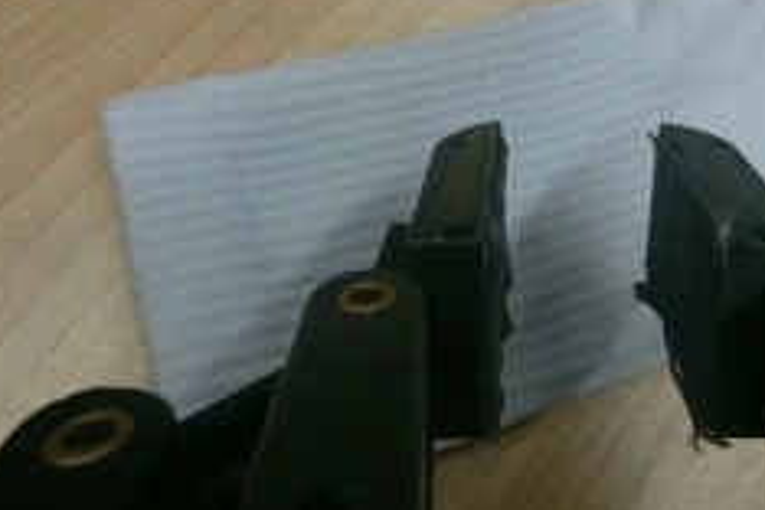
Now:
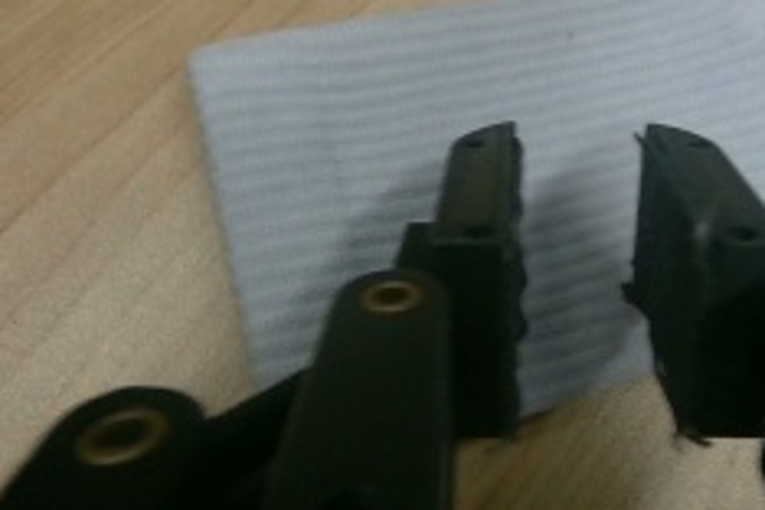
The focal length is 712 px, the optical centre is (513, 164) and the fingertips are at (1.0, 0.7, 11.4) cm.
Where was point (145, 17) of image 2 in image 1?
[62, 68]
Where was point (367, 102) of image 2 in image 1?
[280, 148]
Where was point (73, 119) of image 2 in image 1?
out of view
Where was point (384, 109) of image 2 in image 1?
[296, 154]
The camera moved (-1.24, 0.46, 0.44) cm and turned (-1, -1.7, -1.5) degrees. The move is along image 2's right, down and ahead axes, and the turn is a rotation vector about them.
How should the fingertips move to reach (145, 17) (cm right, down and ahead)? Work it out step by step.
Same point in image 1: (62, 68)
Lens distortion: small
With the camera's turn undone = (62, 68) rotated by (1, 1.7, 1.5) degrees = (93, 46)
Shift in x = 93 - 145 = -52 px
Pixels from centre = 93 - 513 = -420 px
Depth = (focal length × move right - pixels from centre × move ahead) / shift = (712 × (-1.24) - (-420) × 0.44) / (-52) = (-882.88 - (-184.8)) / (-52) = -698.08 / (-52) = 13.4 cm
Right of the camera = (x - centre x) × depth / focal length = (145 - 513) × 13.4 / 712 = -6.9 cm
Down from the camera = (y - centre y) × depth / focal length = (17 - 164) × 13.4 / 712 = -2.8 cm
Offset = (right, down, depth) - fingertips = (-6.9, -2.8, 13.4) - (1.0, 0.7, 11.4) = (-7.9, -3.5, 2.0) cm
If I closed now, would that point be between the fingertips? no
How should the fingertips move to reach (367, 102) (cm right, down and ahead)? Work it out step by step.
Same point in image 1: (280, 148)
Lens distortion: small
With the camera's turn undone = (280, 148) rotated by (1, 1.7, 1.5) degrees = (304, 130)
Shift in x = 304 - 367 = -63 px
Pixels from centre = 304 - 513 = -209 px
Depth = (focal length × move right - pixels from centre × move ahead) / shift = (712 × (-1.24) - (-209) × 0.44) / (-63) = (-882.88 - (-91.96)) / (-63) = -790.92 / (-63) = 12.6 cm
Right of the camera = (x - centre x) × depth / focal length = (367 - 513) × 12.6 / 712 = -2.6 cm
Down from the camera = (y - centre y) × depth / focal length = (102 - 164) × 12.6 / 712 = -1.1 cm
Offset = (right, down, depth) - fingertips = (-2.6, -1.1, 12.6) - (1.0, 0.7, 11.4) = (-3.6, -1.8, 1.2) cm
If I closed now, would that point be between the fingertips? no
